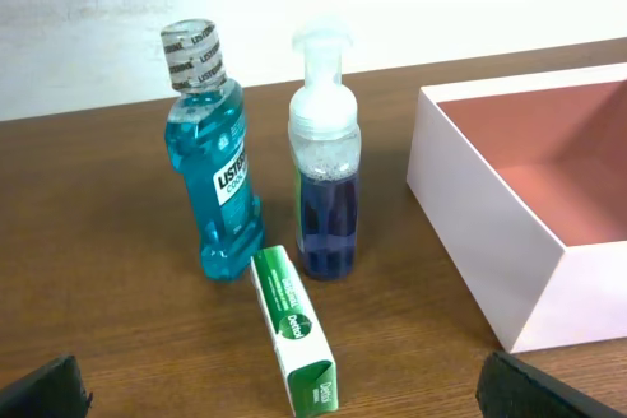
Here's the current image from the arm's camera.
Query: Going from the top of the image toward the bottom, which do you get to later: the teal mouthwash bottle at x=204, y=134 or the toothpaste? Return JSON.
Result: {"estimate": "the toothpaste"}
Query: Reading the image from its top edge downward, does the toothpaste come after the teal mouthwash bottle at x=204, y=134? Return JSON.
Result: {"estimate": "yes"}
